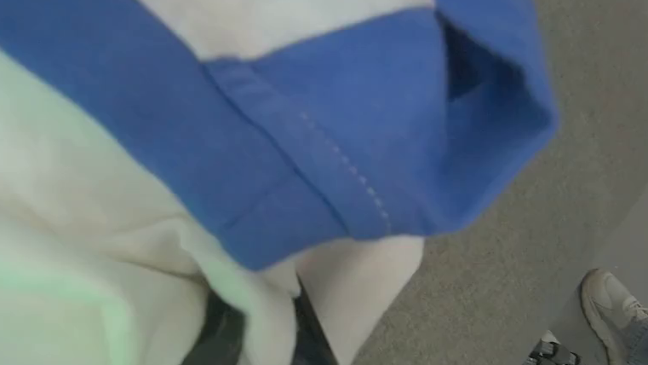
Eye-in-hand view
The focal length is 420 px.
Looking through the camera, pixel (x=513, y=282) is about 196 millimeters away.
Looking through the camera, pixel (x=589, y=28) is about 270 millimeters away.
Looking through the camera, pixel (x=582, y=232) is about 229 millimeters away.
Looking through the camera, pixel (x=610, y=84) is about 268 millimeters away.
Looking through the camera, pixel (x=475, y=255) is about 184 millimeters away.
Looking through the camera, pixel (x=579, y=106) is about 245 millimeters away.
